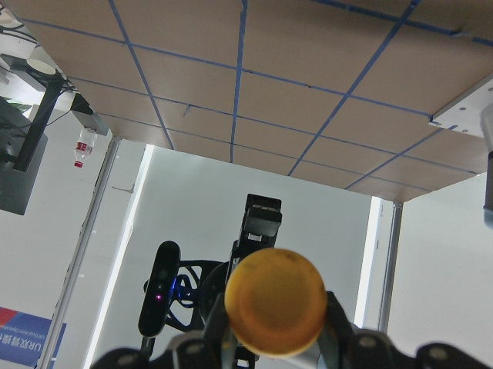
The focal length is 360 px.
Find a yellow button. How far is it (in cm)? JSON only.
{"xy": [274, 295], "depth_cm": 13.4}
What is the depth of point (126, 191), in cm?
225.0
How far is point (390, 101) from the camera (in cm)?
75.1
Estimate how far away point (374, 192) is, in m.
1.435
